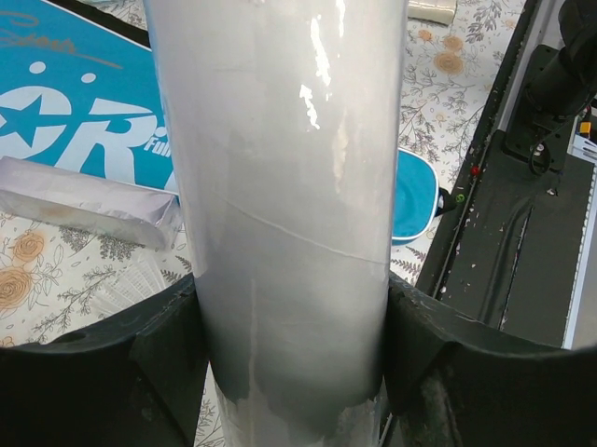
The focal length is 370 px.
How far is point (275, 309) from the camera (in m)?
0.087
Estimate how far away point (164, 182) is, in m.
0.365
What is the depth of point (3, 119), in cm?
38.5
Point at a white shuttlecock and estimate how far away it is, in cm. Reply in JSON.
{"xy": [140, 279], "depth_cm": 34.1}
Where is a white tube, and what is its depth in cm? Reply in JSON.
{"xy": [281, 88], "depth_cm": 6.8}
